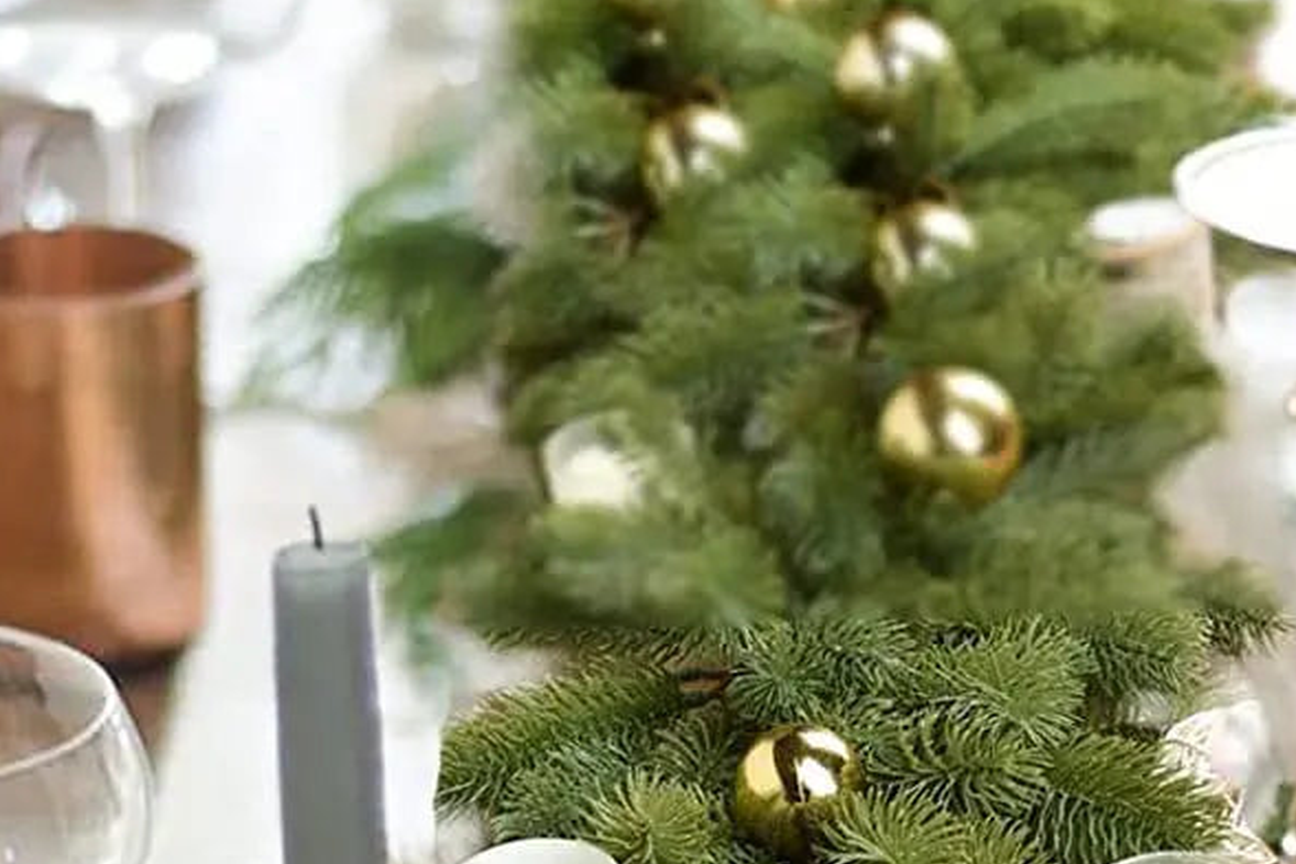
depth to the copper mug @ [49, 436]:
189 cm
